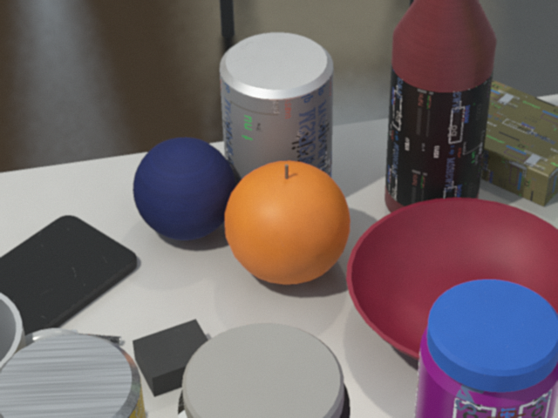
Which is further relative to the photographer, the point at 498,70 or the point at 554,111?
the point at 498,70

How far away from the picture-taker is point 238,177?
0.85m

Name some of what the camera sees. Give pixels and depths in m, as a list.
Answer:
- can (276, 103): 0.793 m
- box (521, 144): 0.877 m

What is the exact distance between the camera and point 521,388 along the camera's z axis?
1.888ft

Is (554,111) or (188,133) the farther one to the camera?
(188,133)

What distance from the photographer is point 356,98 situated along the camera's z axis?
7.848 feet

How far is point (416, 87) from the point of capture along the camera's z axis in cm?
78.3

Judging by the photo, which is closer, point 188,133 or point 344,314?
point 344,314

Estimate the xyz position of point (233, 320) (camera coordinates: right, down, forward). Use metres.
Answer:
(-0.029, 0.070, 0.793)

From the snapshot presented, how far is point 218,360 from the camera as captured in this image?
629 mm

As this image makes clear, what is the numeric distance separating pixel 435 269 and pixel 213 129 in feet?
5.04

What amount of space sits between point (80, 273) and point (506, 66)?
177.7cm

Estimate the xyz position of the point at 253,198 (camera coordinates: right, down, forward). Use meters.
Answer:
(-0.016, -0.006, 0.777)

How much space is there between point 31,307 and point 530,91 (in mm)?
1753

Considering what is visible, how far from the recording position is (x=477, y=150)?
82.2 centimetres

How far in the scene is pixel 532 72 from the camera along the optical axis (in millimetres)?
2448

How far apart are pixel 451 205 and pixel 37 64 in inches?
70.76

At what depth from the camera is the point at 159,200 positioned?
807mm
